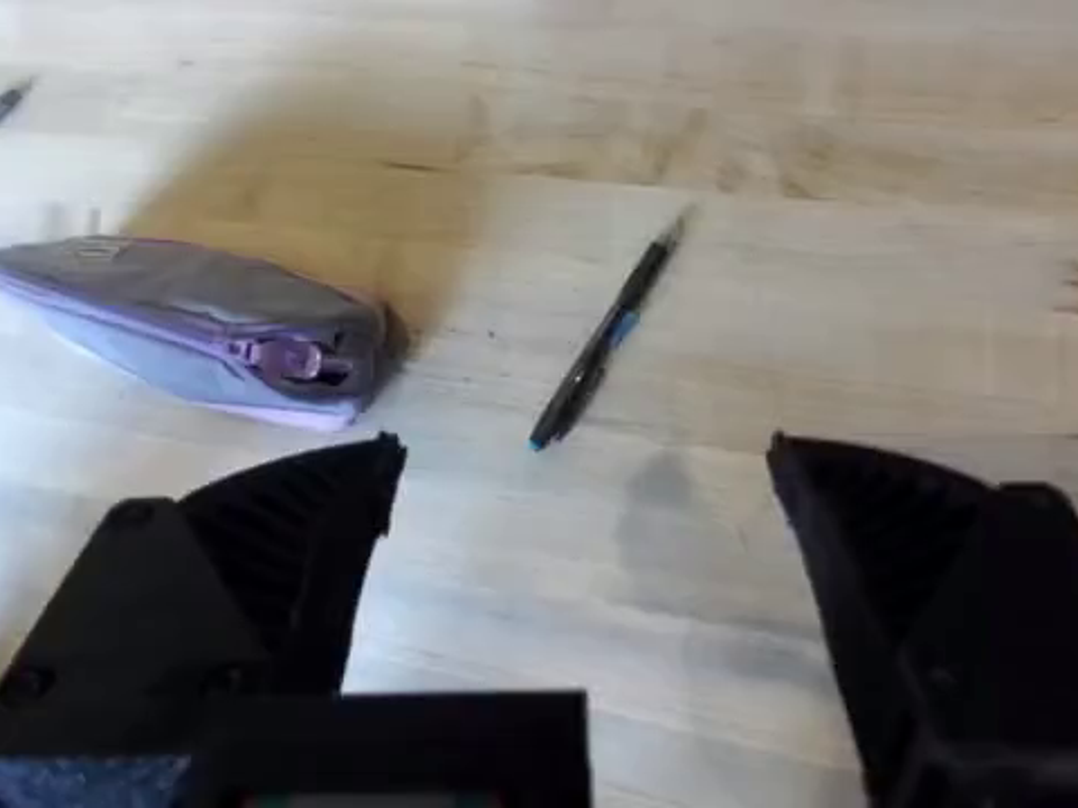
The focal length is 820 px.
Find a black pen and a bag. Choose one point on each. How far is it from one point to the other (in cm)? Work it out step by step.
Black pen: pixel (609, 335), depth ~ 44.7 cm
Bag: pixel (187, 328), depth ~ 40.2 cm
Offset across the image ~ 20.8 cm
Depth offset = 44.7 - 40.2 = 4.5 cm
Distance = sqrt(offset across the image**2 + depth offset**2) = sqrt(20.8**2 + 4.5**2) = 21.3 cm
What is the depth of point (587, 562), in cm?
44.2
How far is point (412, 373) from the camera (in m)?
0.477
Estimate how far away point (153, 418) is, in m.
0.511
